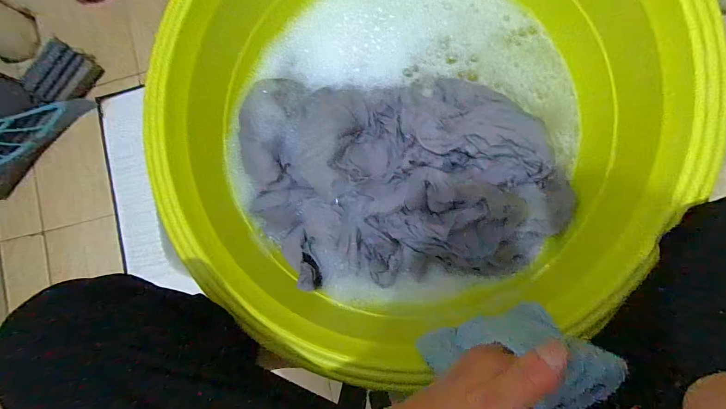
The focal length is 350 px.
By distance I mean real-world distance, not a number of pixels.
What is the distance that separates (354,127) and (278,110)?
0.13m

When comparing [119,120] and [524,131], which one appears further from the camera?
[119,120]

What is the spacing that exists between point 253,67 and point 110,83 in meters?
0.42

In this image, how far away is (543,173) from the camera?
526 millimetres

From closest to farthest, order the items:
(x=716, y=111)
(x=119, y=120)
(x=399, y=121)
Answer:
(x=716, y=111) < (x=399, y=121) < (x=119, y=120)

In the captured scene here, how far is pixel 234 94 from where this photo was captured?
1.963ft

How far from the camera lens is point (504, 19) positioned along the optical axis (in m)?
0.59

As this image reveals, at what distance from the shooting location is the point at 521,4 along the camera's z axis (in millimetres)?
583

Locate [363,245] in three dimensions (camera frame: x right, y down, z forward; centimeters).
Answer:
(0.0, 6.9, 58.2)

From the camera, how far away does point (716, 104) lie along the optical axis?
1.218ft

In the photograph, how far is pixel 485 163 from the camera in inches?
20.77

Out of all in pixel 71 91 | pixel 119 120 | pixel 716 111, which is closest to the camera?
pixel 716 111

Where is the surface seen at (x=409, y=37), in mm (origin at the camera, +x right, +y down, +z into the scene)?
(81, -289, 604)

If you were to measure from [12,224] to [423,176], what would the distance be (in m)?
0.88

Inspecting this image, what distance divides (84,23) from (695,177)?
42.76 inches

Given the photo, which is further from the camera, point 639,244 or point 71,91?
point 71,91

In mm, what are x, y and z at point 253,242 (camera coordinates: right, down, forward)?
(-197, 68, 628)

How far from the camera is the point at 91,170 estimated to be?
0.77m

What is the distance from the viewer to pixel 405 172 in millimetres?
570

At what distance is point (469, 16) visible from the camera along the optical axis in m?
0.60

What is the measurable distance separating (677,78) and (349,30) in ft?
1.52

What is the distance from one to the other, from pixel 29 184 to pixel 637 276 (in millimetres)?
1088
